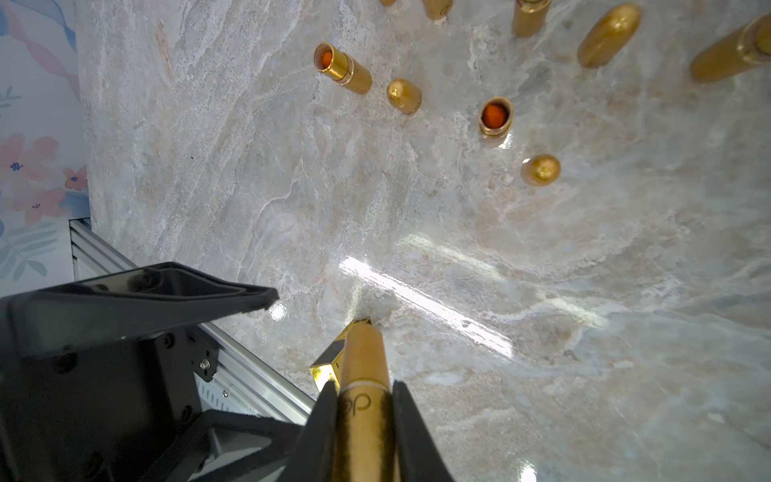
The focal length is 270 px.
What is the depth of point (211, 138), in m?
0.311
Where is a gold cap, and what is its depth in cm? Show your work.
Location: (614, 29)
Edge pixels: (596, 23), (622, 47)
Span in the image = √((622 - 596)² + (47 - 23)²) = 35 px
Actual span ≈ 1.8 cm
Distance from the camera = focal length × actual span / span in the image = 270 × 1.8 / 35 = 13.9 cm
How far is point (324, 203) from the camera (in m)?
0.265
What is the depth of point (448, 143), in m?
0.209
